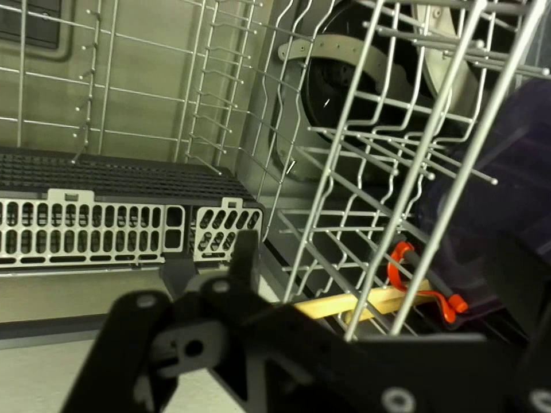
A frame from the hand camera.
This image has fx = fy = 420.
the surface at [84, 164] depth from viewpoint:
0.526 meters
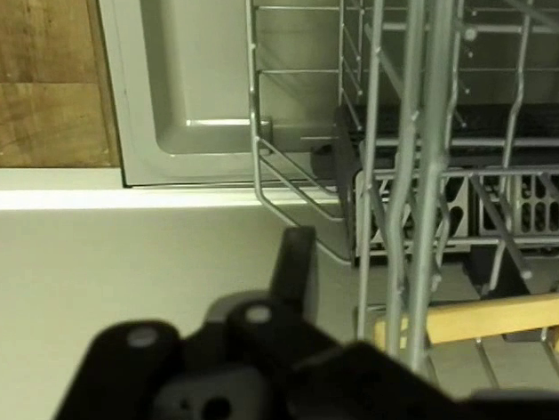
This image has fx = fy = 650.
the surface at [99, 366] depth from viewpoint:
0.105 meters
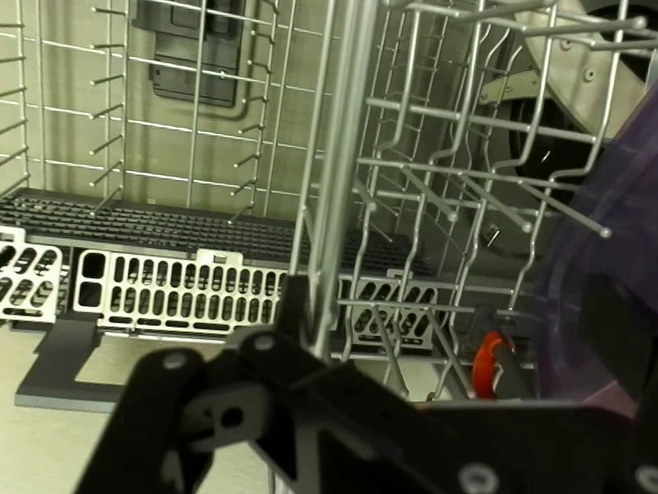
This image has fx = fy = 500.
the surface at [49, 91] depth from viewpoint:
0.585 meters
